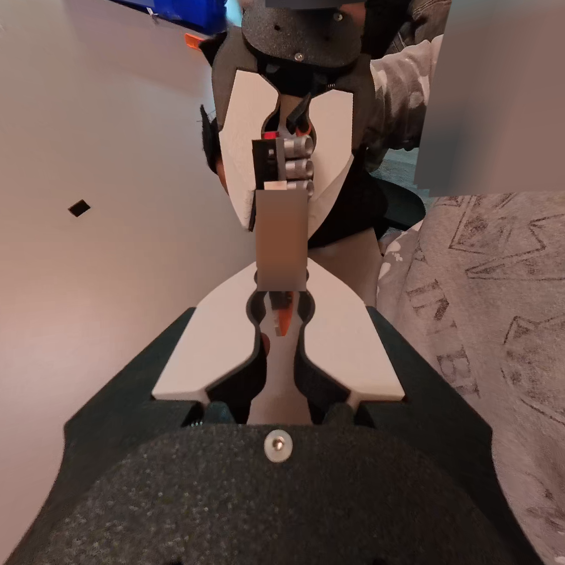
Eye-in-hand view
the point at 62,114 camera depth (centimetres): 28.1
the point at 246,122 depth (from camera) (centimetres): 13.1
range to the point at 109,122 (centimetres): 29.3
the point at 480,217 distance from lens (centimetres): 17.9
spatial distance the point at 480,217 to the point at 109,122 (centimetres): 40.8
distance between the point at 111,291 and the point at 246,122 (centimetres): 17.9
depth to the point at 241,346 (centimetres): 7.6
the point at 111,291 distance to camera (centimetres): 20.8
